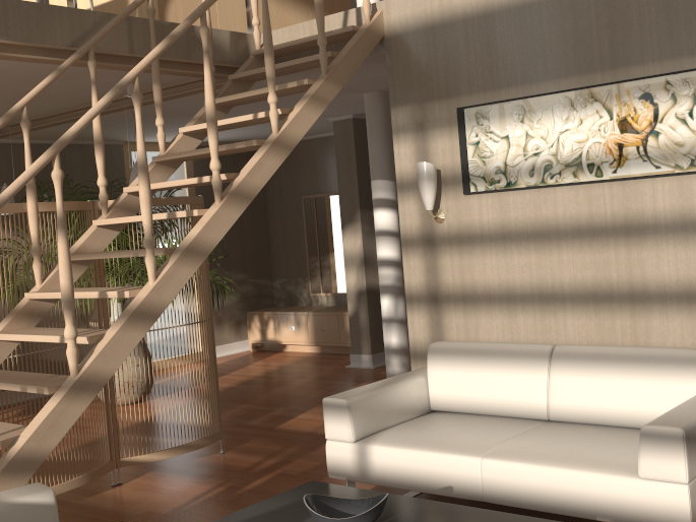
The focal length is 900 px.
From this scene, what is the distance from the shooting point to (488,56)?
15.9 ft

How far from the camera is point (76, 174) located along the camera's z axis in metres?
8.91

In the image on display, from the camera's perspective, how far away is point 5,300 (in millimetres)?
8330

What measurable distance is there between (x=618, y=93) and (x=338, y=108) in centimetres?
380

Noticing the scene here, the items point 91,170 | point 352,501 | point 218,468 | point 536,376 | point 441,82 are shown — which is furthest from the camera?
point 91,170

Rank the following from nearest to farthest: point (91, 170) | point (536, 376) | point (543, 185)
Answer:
point (536, 376) → point (543, 185) → point (91, 170)

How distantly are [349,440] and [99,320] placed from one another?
70.6 inches

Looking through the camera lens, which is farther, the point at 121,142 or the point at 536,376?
the point at 121,142

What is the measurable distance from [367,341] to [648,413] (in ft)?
15.8

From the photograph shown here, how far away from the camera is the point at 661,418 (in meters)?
3.37

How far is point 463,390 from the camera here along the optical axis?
15.0 ft

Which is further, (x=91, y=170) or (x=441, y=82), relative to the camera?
(x=91, y=170)

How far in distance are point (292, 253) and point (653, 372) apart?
23.0ft

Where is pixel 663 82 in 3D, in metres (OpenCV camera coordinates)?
(1.51, -0.85, 4.23)

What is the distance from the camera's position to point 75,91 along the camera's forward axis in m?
6.43

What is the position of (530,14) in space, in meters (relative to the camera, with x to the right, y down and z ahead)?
(0.96, -1.30, 4.67)

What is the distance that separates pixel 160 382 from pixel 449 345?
4787mm

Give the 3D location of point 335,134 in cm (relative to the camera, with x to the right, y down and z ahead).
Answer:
(-12, -121, 862)

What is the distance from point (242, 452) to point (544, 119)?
111 inches

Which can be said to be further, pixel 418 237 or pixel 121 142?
pixel 121 142

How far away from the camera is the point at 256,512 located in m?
3.60

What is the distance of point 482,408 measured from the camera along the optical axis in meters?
4.49

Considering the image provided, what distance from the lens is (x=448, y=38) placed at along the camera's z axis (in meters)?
5.02
